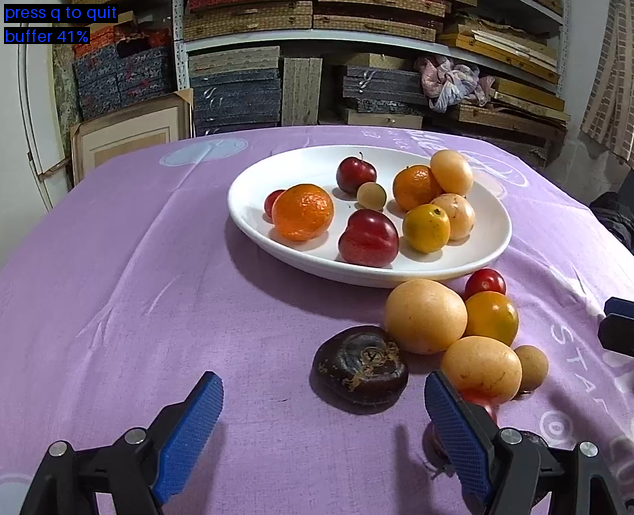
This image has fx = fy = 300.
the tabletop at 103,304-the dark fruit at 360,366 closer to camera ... the dark fruit
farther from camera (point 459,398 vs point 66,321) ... point 66,321
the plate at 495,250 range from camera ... 7.6 inches
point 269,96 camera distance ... 46.8 inches
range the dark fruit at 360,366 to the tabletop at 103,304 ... 8.0 inches
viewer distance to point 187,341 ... 6.8 inches
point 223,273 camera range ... 8.8 inches
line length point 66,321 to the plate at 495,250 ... 13.4 inches
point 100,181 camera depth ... 17.2 inches
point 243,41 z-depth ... 39.6 inches
